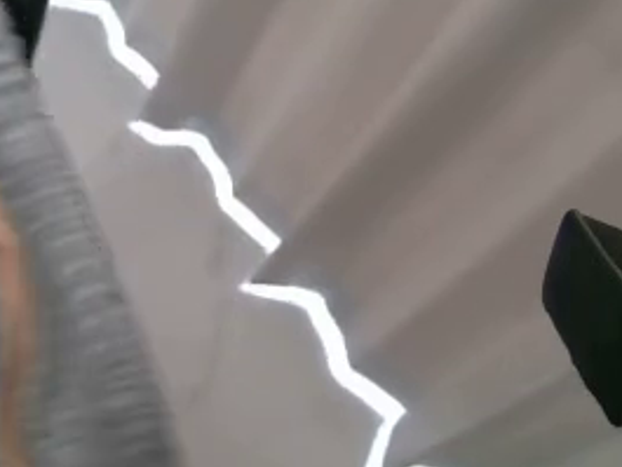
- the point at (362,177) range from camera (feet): 4
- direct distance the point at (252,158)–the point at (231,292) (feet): 1
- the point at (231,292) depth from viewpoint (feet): 5
